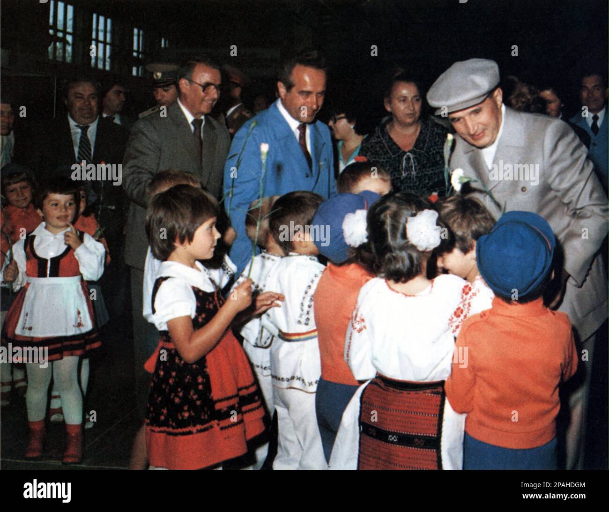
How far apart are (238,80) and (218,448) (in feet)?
10.7

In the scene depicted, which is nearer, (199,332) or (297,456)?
(199,332)

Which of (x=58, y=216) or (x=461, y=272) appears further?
(x=58, y=216)

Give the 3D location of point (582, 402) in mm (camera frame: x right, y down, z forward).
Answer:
(1202, 632, 2717)

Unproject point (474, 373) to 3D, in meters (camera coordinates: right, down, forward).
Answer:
(0.56, 0.39, 2.08)

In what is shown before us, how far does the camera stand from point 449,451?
2148 millimetres

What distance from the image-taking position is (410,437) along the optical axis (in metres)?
2.15

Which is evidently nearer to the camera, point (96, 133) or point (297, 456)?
point (297, 456)

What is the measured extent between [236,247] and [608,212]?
1.69 metres

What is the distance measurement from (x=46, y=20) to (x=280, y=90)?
3563 mm

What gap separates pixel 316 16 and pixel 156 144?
307 cm

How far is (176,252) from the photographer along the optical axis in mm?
2477

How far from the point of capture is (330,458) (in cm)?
254

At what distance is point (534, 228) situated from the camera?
203 centimetres

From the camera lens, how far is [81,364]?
3512mm

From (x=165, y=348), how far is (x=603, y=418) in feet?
8.81

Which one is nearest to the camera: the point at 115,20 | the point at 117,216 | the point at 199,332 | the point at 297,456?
the point at 199,332

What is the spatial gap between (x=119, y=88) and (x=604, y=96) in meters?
4.00

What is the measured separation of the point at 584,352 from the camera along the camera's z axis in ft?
8.93

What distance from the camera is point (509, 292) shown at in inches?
78.5

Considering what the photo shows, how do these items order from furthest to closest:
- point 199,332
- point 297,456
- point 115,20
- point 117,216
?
point 115,20 > point 117,216 > point 297,456 > point 199,332

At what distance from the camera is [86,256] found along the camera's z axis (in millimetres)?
3309
